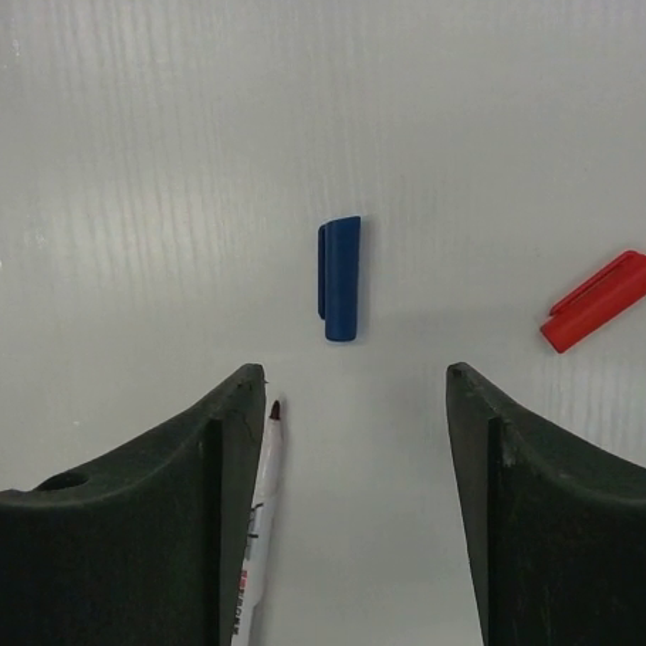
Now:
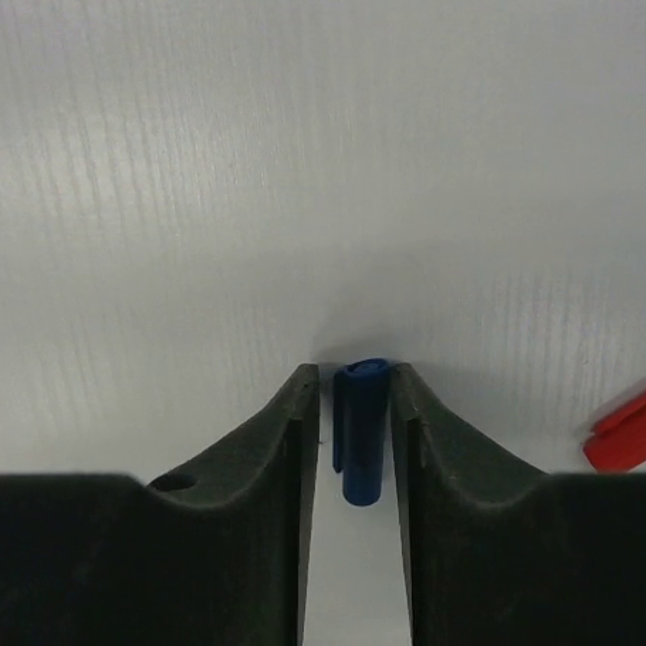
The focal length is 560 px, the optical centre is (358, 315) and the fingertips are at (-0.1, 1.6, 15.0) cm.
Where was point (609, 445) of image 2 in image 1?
[562, 324]
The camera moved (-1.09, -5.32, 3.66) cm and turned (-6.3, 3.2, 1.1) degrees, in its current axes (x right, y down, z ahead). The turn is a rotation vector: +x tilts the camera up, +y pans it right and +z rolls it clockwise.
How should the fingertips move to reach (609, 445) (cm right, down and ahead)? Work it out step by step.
Same point in image 1: (562, 324)
Lens distortion: small
Corrected for the turn = (562, 324) rotated by (6.3, -3.2, -1.1) degrees = (528, 259)
Disparity in y = 259 − 445 = -186 px
Pixels from centre = 259 − 315 = -56 px
Depth = (focal length × move down − pixels from centre × move ahead) ÷ disparity = (560 × (-5.32) − (-56) × 3.66) ÷ (-186) = (-2979.2 − (-204.96)) ÷ (-186) = -2774.24 ÷ (-186) = 14.9 cm
Right of the camera = (x − centre x) × depth ÷ focal length = (609 − 358) × 14.9 ÷ 560 = 6.7 cm
Down from the camera = (y − centre y) × depth ÷ focal length = (445 − 315) × 14.9 ÷ 560 = 3.5 cm
Offset = (right, down, depth) − fingertips = (6.7, 3.5, 14.9) − (-0.1, 1.6, 15.0) = (6.8, 1.9, -0.1) cm
Between the fingers? no
